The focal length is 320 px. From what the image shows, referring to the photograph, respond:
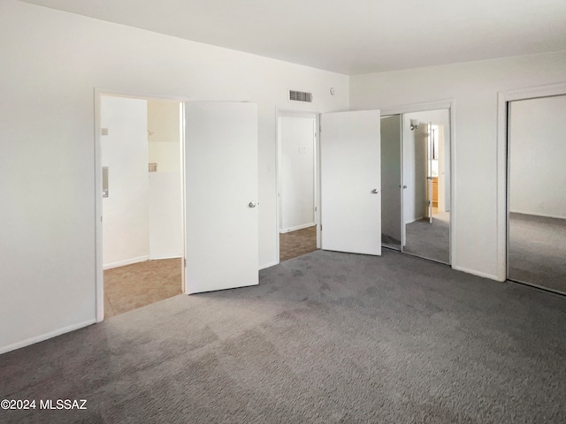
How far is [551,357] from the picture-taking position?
2113 mm

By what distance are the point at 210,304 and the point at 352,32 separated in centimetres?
292

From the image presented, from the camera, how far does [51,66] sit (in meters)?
2.44

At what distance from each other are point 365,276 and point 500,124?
2.24 m

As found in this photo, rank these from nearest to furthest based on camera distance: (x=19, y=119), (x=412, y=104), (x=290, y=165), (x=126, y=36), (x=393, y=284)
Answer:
(x=19, y=119), (x=126, y=36), (x=393, y=284), (x=412, y=104), (x=290, y=165)

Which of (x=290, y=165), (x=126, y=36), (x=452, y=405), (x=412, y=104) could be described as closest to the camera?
(x=452, y=405)

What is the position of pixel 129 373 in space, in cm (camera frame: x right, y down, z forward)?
(-98, 103, 201)

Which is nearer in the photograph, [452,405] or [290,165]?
[452,405]

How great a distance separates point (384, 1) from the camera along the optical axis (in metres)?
2.39

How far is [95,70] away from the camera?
264 cm

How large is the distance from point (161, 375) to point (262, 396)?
68 cm

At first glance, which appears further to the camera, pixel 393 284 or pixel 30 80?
pixel 393 284

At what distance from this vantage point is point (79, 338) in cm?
247

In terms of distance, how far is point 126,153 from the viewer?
4.24 metres

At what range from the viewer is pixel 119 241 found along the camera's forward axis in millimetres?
4266

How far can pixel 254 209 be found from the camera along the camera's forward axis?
136 inches

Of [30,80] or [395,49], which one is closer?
[30,80]

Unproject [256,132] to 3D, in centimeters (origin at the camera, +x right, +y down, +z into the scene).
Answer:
(-28, -87, 342)

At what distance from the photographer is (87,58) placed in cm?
260

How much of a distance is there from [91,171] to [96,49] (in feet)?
3.38

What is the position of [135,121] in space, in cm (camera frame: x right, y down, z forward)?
(-199, -123, 427)

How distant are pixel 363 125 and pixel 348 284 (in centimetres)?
226

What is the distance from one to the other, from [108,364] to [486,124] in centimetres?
427
